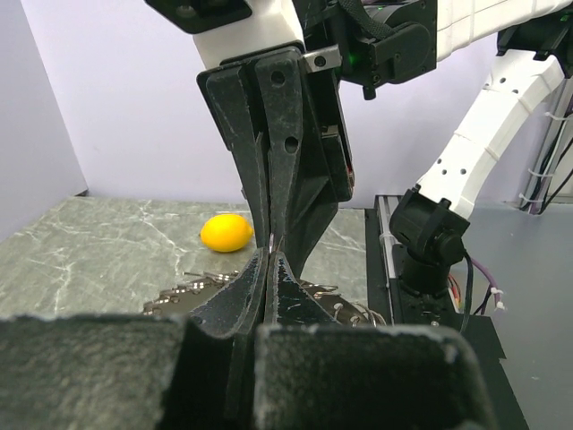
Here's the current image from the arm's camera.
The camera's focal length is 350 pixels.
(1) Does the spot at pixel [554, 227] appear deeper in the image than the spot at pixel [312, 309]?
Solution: Yes
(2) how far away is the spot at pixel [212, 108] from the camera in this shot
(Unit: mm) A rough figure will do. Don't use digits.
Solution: One hundred ninety-three millimetres
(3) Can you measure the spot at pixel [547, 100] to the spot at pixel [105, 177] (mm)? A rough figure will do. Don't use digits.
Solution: Nine hundred forty-three millimetres
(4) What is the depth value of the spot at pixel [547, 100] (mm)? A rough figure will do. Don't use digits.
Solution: Six hundred two millimetres
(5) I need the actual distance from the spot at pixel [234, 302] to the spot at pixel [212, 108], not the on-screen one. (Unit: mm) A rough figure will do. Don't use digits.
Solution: One hundred thirty-four millimetres
